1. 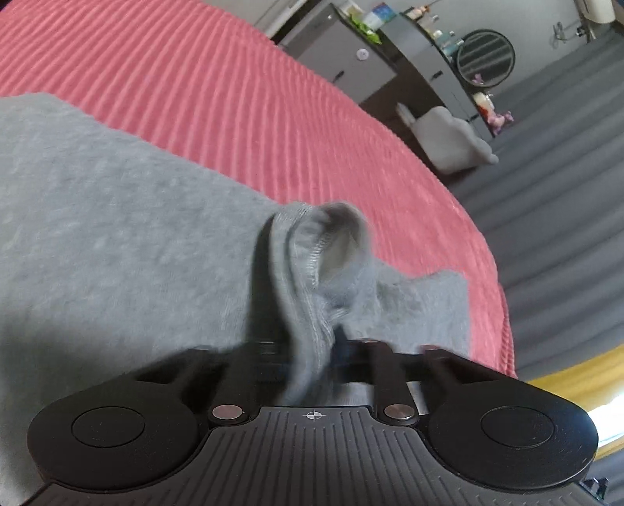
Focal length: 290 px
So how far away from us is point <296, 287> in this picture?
approx. 0.137 m

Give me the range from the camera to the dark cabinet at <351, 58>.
approx. 1.077 m

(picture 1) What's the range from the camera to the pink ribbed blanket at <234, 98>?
approx. 0.240 m

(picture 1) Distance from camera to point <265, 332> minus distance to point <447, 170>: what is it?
approx. -1.245 m

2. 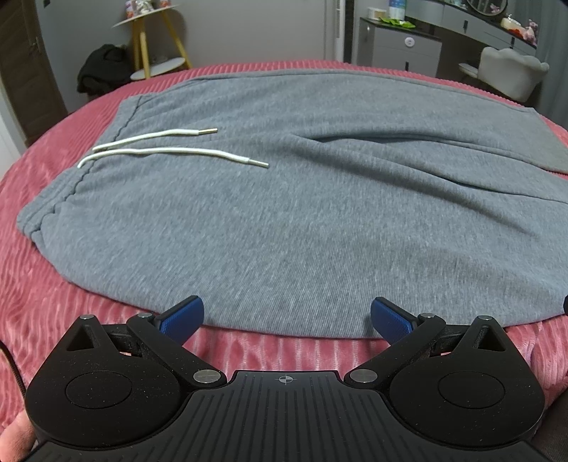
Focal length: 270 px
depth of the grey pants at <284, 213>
approx. 0.239 m

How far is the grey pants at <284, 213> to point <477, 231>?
approx. 0.207 m

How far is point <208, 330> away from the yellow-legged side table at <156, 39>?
approx. 2.102 m

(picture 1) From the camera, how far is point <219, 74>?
approx. 0.238 m

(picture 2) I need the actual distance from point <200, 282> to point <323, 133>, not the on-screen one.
approx. 0.227 m

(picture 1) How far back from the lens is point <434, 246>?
approx. 0.445 m

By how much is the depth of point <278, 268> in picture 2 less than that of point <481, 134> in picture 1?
1.231 m

